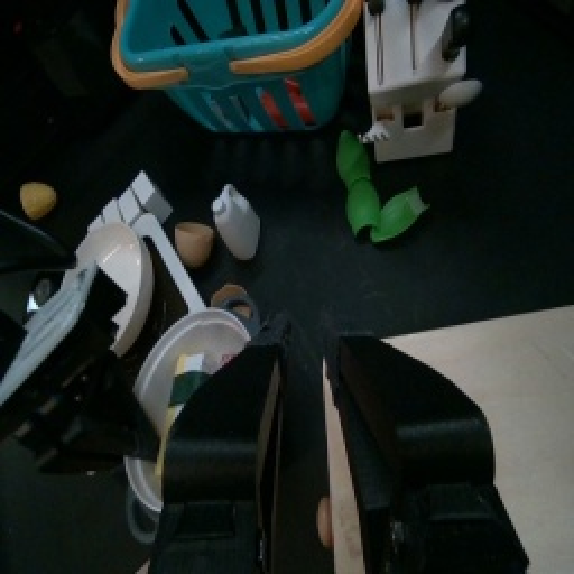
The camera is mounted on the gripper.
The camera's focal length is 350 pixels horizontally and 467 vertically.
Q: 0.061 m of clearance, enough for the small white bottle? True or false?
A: True
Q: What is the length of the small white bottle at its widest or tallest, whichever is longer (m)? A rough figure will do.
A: Around 0.06 m, longest side.
